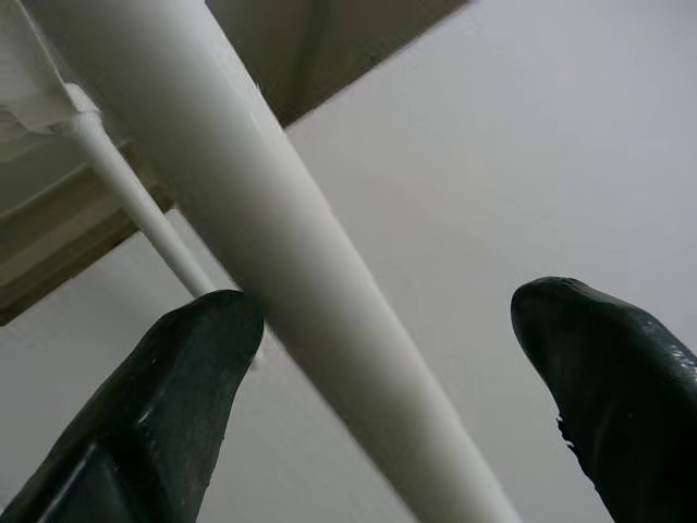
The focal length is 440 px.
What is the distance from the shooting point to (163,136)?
81 millimetres

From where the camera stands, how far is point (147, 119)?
3.13 inches

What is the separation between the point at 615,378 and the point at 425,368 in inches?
2.13

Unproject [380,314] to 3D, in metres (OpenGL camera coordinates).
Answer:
(0.008, -0.014, -0.105)

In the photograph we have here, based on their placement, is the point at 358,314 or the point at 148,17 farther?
the point at 358,314

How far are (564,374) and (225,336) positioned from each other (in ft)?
0.208

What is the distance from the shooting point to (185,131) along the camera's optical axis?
7.9 centimetres

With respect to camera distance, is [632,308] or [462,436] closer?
[632,308]

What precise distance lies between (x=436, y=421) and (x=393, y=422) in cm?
1.2

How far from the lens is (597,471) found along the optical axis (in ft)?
0.237

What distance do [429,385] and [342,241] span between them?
45 mm

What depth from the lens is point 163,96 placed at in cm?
7.6

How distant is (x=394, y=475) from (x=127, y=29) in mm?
116

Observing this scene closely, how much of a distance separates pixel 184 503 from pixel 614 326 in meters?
0.071

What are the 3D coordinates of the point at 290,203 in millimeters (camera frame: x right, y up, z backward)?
(-12, 11, -89)

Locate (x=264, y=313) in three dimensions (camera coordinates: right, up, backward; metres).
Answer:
(-0.019, -0.013, -0.101)

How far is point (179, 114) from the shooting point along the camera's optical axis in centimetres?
7.8

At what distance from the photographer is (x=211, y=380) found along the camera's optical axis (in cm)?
7.5

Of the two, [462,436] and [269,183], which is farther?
[462,436]

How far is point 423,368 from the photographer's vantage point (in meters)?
0.114

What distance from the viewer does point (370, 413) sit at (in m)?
0.108
